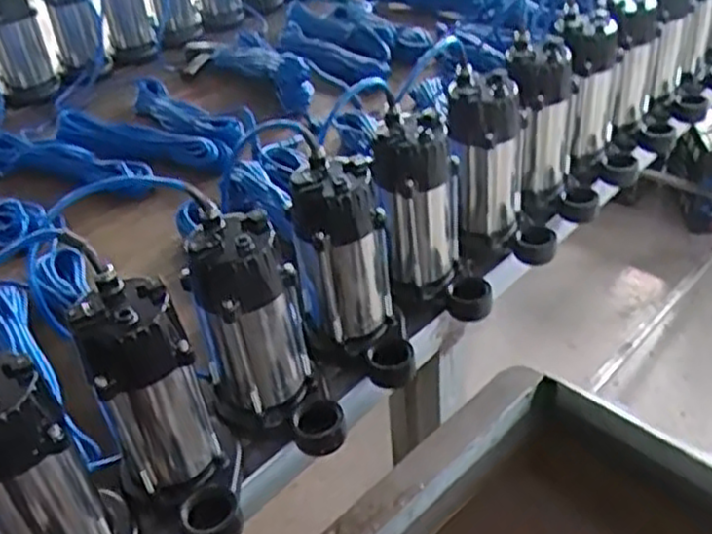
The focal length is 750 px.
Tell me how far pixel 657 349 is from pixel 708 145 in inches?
29.45

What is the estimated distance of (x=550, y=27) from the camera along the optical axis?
42.99 inches

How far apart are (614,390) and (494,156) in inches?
48.45

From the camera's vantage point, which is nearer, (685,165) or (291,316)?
(291,316)

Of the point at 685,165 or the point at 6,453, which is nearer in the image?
the point at 6,453

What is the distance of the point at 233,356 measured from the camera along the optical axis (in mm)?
794

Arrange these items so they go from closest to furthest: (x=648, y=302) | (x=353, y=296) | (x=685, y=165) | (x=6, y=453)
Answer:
(x=6, y=453)
(x=353, y=296)
(x=648, y=302)
(x=685, y=165)

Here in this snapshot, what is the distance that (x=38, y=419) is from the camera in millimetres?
594

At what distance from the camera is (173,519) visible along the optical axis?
731 mm

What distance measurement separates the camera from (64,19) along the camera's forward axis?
1.628 m

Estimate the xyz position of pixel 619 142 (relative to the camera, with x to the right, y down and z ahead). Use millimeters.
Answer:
(433, -204, 1233)

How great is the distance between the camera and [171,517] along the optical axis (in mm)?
733

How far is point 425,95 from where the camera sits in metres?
1.437

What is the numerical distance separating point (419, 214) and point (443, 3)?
114.0cm

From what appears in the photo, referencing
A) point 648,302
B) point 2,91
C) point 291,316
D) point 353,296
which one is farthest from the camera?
point 648,302

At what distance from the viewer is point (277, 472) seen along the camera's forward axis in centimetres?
80.7

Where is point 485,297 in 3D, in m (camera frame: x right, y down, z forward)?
(0.159, 0.038, 0.920)

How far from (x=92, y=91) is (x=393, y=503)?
1279 millimetres

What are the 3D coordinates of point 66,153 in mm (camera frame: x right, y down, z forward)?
(-505, -198, 1311)

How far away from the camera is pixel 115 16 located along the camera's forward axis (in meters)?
1.681

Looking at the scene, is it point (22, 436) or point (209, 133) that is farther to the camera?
point (209, 133)

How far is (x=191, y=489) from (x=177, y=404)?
9.9 cm

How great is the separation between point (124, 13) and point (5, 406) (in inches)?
52.71
